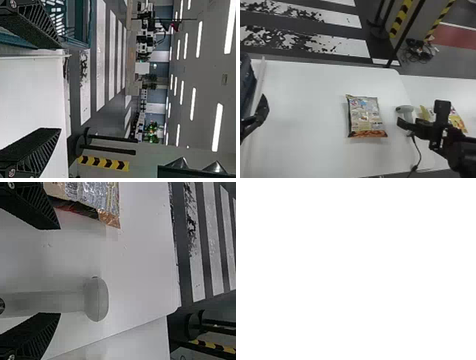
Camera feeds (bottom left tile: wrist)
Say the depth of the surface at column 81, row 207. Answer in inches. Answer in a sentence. The surface at column 81, row 207 lies at roughly 10.6 in from the camera.
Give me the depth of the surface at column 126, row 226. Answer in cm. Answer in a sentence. The z-distance from the camera to the surface at column 126, row 226 is 37.2 cm.
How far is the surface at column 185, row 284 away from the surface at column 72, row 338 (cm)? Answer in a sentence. The surface at column 185, row 284 and the surface at column 72, row 338 sit about 202.5 cm from each other.
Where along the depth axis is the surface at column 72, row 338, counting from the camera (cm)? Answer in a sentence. The distance from the camera to the surface at column 72, row 338 is 26.7 cm.
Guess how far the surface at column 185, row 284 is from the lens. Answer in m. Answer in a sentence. From where the picture was taken, the surface at column 185, row 284 is about 2.059 m away.
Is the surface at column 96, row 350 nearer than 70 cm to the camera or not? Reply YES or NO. YES
